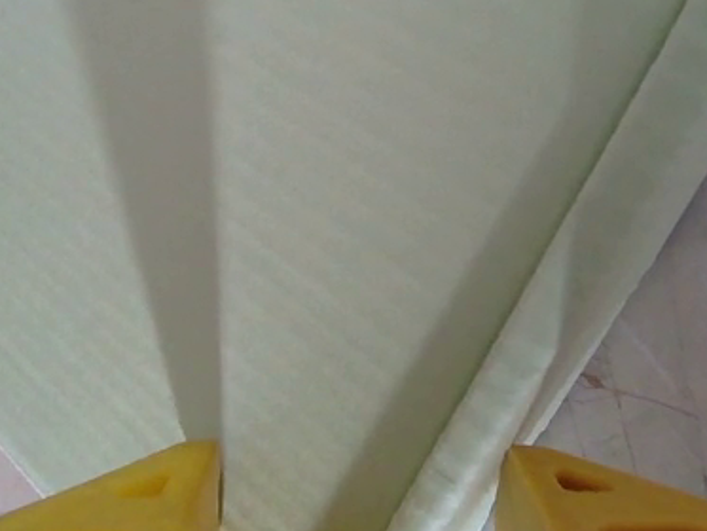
am i right that the point at 35,31 is further from camera than the point at 457,484
(yes/no)
Yes
How far does the box seen at 228,131 lie from the point of view of this shot? I need it in inches. A rough figure will do.
3 inches
which of the point at 419,139 and the point at 12,429 does the camera see from farther away
The point at 12,429
What depth would a depth sensor at the camera report for the point at 362,338? I need it in inches. A rough figure will do.
3 inches
Please tell me the depth of the point at 452,38 as seen from the camera. I need it in inches. A rough figure will do.
3 inches
Compute the depth of the point at 495,162 in camera coordinates. I need it in inches. A rough figure will do.
3 inches
How far apart, point to point, are the point at 12,429 and the box seen at 228,131? I need it in inches. A rough figure will do.
2 inches
